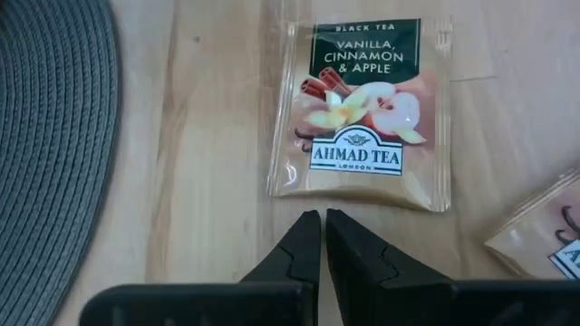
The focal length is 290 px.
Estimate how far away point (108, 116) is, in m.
0.139
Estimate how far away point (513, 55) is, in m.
0.107
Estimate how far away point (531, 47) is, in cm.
10.6
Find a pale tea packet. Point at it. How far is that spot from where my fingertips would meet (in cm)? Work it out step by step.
Where the fingertips would meet: pixel (319, 217), depth ≈ 11.0 cm
Pale tea packet: pixel (361, 137), depth ≈ 11.1 cm
Forward = object depth - fingertip depth = 11.1 - 11.0 = 0.1 cm
Right of the fingertips ≈ 1.6 cm
Down from the fingertips ≈ -3.0 cm
Distance = √(forward² + right² + down²) = √(0.1² + 1.6² + (-3.0)²) = 3.4 cm
